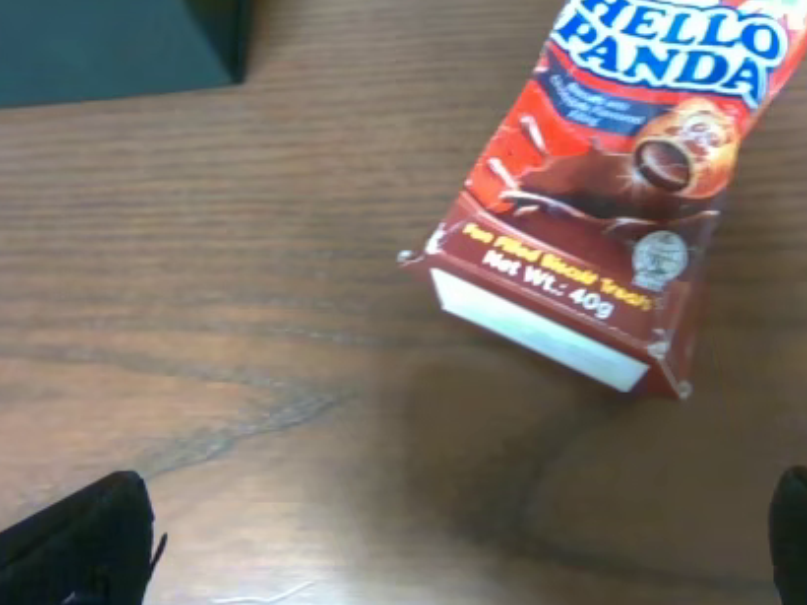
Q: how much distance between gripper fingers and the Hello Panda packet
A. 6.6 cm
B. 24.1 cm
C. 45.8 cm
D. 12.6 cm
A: A. 6.6 cm
